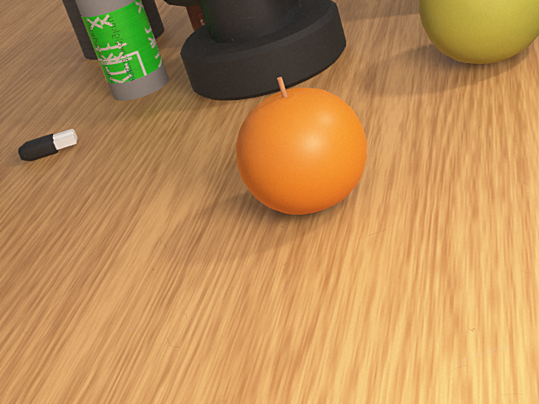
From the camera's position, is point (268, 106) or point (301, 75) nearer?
point (268, 106)

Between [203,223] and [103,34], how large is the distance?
0.838 feet

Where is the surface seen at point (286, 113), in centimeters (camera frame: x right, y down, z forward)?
(0.8, -4.3, 44.6)

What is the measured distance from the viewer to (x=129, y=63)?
0.706 metres

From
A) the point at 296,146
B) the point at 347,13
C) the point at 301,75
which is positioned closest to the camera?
the point at 296,146

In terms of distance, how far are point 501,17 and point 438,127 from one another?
0.078m

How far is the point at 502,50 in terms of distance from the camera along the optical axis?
553 mm

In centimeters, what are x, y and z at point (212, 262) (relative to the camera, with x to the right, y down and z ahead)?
(-2.8, 3.0, 46.2)

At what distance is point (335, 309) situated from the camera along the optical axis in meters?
0.396

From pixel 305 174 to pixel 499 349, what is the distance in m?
0.138

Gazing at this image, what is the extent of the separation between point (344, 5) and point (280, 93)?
335 mm

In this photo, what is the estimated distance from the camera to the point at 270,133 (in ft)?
1.456

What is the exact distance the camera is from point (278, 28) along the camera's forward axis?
0.650m

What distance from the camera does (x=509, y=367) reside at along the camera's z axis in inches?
13.13

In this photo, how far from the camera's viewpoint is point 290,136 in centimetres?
44.0

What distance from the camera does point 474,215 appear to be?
16.94 inches

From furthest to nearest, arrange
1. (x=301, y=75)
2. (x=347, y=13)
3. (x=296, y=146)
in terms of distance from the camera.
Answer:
1. (x=347, y=13)
2. (x=301, y=75)
3. (x=296, y=146)

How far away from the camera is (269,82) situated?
25.07 inches

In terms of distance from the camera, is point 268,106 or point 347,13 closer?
point 268,106

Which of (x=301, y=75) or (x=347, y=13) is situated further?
(x=347, y=13)

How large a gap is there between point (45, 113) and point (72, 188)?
177 mm

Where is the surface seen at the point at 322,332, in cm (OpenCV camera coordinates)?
(2.2, 5.4, 38.4)

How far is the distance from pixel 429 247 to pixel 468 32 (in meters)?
0.182
